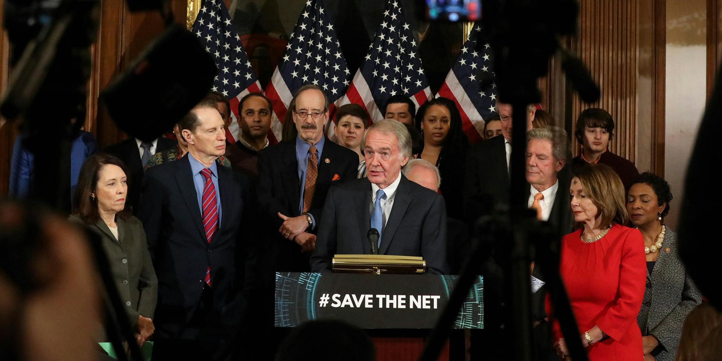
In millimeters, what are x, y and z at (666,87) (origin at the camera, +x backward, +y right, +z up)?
(-6641, 2660, 805)

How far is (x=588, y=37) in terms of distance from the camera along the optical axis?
6.63 meters

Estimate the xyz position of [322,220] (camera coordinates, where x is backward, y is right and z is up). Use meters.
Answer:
(-4.36, -0.22, -0.23)

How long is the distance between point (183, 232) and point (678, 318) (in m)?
3.04

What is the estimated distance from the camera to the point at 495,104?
6.72 metres

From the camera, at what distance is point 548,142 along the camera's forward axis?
4.77m

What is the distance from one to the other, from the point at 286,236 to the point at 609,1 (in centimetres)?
374

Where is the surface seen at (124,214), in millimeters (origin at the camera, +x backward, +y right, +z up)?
(-4605, -1427, -206)

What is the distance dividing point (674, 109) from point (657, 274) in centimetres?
244

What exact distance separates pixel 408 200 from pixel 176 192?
4.87 ft

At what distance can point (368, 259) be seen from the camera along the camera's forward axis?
3529 mm

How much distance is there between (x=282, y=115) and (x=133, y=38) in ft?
4.76

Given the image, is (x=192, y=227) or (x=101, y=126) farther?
(x=101, y=126)

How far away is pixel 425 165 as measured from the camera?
16.3ft

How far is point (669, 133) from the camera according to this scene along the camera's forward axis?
664 centimetres

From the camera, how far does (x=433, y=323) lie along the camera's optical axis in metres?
3.39

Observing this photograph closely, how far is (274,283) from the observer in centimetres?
499

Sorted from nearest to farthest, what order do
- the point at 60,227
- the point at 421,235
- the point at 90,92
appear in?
the point at 60,227 < the point at 421,235 < the point at 90,92

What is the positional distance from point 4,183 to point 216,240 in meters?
2.33

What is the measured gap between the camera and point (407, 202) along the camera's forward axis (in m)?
4.35

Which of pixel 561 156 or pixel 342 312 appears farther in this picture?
pixel 561 156

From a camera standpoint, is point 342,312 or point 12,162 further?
point 12,162

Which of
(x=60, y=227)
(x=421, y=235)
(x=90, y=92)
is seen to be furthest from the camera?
(x=90, y=92)
